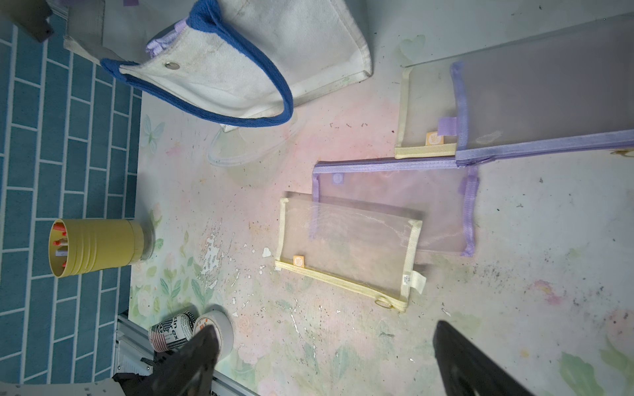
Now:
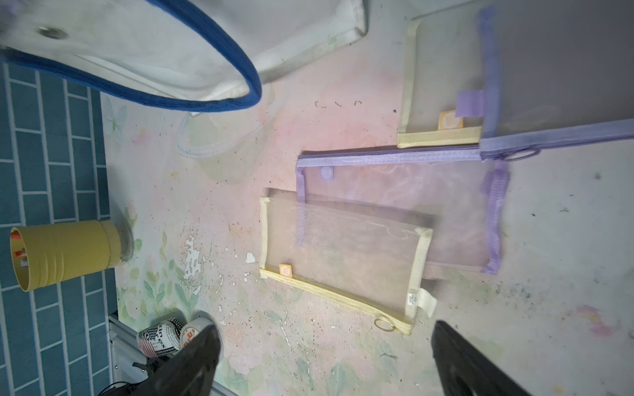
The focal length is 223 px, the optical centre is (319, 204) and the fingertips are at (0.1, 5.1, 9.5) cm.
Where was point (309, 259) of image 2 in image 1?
[319, 250]
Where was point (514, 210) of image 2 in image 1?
[483, 206]
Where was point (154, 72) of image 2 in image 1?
[211, 94]
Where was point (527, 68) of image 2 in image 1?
[487, 102]
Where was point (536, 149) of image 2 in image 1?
[494, 158]
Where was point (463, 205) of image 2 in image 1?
[445, 202]
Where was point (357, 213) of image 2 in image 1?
[362, 210]
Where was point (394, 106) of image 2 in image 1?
[392, 127]
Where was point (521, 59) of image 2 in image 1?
[483, 96]
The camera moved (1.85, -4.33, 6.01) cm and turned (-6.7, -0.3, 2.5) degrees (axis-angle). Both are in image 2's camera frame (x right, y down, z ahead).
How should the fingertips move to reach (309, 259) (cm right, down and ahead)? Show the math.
Same point in image 1: (319, 250)
Lens distortion: small
With the camera's turn undone = (319, 250) rotated by (6.7, 0.3, -2.5) degrees = (322, 223)
Parallax in y = 223 - 259 = -36 px
Pixels from centre = 223 - 204 = 19 px
Depth = (focal length * move down - pixels from centre * move ahead) / parallax = (223 * (-4.33) - 19 * 6.01) / (-36) = (-965.59 - 114.19) / (-36) = -1079.78 / (-36) = 30.0 cm
Right of the camera: about -1.4 cm
Down from the camera: about 6.8 cm
Offset = (right, down, depth) - fingertips = (-1.4, 6.8, 30.0) - (0.1, 5.1, 9.5) = (-1.5, 1.7, 20.5) cm
Would closing now pinch that exact spot? no
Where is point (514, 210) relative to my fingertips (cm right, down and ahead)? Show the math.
Same point in image 1: (483, 206)
Lens distortion: small
With the camera's turn undone = (483, 206) rotated by (6.7, 0.3, -2.5) degrees = (485, 173)
Parallax in y = 173 - 210 = -37 px
Pixels from centre = 173 - 204 = -31 px
Depth = (focal length * move down - pixels from centre * move ahead) / parallax = (223 * (-4.33) - (-31) * 6.01) / (-37) = (-965.59 - (-186.31)) / (-37) = -779.28 / (-37) = 21.1 cm
Right of the camera = (x - centre x) * depth / focal length = (514 - 319) * 21.1 / 223 = 18.5 cm
Down from the camera = (y - centre y) * depth / focal length = (210 - 204) * 21.1 / 223 = 0.6 cm
Offset = (right, down, depth) - fingertips = (18.5, 0.6, 21.1) - (0.1, 5.1, 9.5) = (18.4, -4.5, 11.6) cm
Would closing now pinch that exact spot? no
